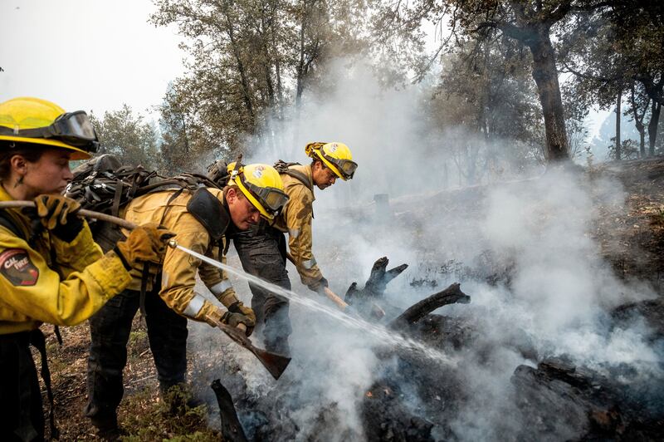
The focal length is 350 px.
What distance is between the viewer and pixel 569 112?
55.8 feet

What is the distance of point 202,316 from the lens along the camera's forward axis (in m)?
2.51

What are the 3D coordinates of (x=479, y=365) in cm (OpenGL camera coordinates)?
(134, -131, -319)

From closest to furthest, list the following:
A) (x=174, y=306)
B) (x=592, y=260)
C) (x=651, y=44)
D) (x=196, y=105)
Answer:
1. (x=174, y=306)
2. (x=592, y=260)
3. (x=651, y=44)
4. (x=196, y=105)

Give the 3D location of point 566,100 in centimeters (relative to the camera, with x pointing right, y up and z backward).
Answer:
(1139, 587, -1702)

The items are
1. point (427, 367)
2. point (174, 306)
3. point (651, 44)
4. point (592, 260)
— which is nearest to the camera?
point (174, 306)

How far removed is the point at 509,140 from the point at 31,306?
24.8 metres

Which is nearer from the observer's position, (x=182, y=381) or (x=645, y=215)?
(x=182, y=381)

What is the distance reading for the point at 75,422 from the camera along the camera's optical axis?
3.23 m

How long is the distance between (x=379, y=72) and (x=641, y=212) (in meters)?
7.42

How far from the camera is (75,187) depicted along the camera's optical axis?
109 inches

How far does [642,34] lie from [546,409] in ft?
31.2

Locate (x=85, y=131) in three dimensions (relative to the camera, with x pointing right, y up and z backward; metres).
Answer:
(-1.18, 0.43, -1.68)

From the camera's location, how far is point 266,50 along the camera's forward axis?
14.7 m

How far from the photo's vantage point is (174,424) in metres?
3.00

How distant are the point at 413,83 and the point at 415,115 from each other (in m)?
18.3

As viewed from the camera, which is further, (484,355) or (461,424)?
(484,355)

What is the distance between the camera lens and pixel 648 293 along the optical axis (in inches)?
153

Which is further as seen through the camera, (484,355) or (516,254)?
(516,254)

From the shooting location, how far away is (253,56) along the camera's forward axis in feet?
47.6

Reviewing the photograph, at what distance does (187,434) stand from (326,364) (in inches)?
55.2

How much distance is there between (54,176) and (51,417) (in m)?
1.40

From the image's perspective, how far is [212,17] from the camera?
14195 mm
